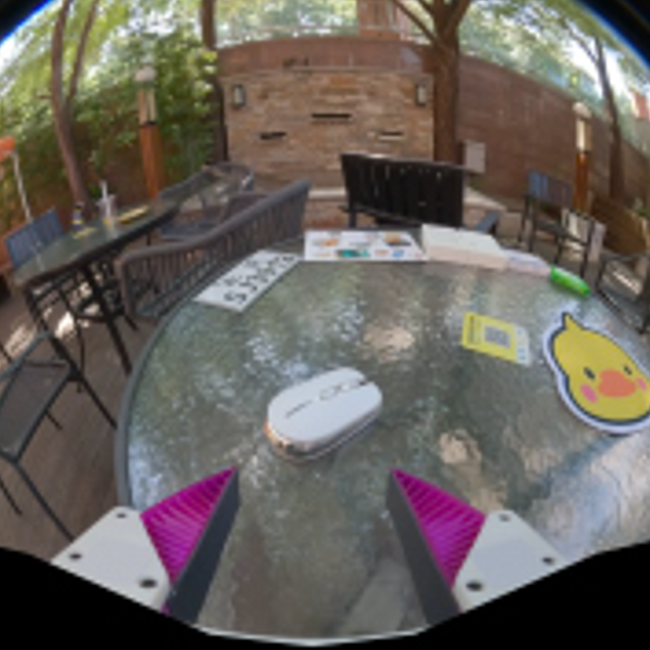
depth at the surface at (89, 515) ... 761 millimeters
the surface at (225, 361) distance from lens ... 321 millimeters
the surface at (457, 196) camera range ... 910 millimeters
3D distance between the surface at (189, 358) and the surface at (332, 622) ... 288 millimeters
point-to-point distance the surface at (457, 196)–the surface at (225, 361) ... 911 millimeters
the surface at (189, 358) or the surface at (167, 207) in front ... the surface at (189, 358)
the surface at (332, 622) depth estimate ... 124 millimeters
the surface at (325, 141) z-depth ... 3553 millimeters
